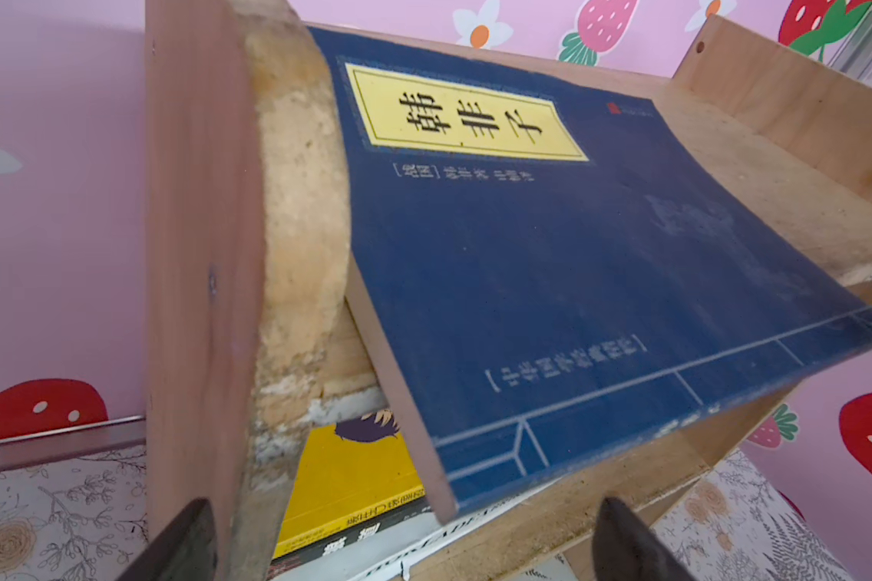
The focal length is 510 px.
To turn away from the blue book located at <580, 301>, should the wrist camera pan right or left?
left

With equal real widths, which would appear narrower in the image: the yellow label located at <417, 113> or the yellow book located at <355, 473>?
the yellow book

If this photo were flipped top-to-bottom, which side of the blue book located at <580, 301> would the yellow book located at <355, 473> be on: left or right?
left

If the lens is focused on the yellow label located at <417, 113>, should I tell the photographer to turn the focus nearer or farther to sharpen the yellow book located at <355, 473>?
farther

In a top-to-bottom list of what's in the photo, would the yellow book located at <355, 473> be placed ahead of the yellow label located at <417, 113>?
no

